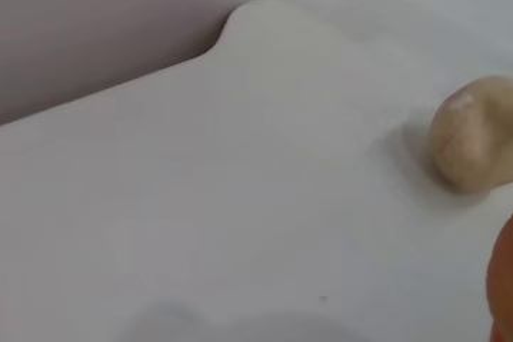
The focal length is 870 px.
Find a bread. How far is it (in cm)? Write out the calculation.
Position in the image: (493, 130)
Opposite edges: (474, 82), (507, 182)
Size in the image = sqrt((507 - 474)^2 + (182 - 82)^2) = 105 px
True size: about 5.2 cm
Depth = focal length * true size / size in the image = 870 * 5.2 / 105 = 43.1 cm
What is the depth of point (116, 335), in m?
0.32
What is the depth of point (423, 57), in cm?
52.2
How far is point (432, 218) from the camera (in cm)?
42.2
